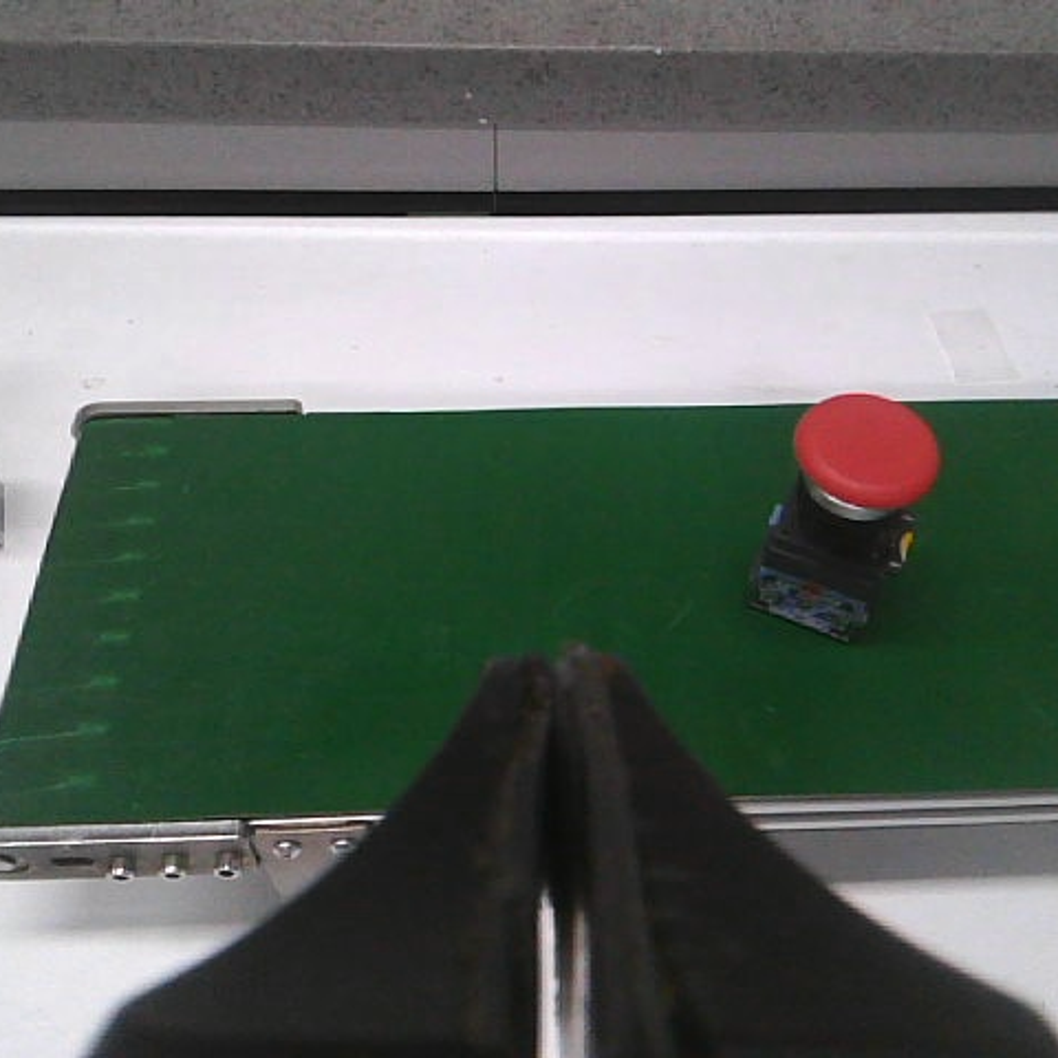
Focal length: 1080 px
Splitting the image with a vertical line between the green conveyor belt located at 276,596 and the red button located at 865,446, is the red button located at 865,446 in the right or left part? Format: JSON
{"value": "right"}
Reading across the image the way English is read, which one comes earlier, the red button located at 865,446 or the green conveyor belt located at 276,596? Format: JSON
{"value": "the green conveyor belt"}
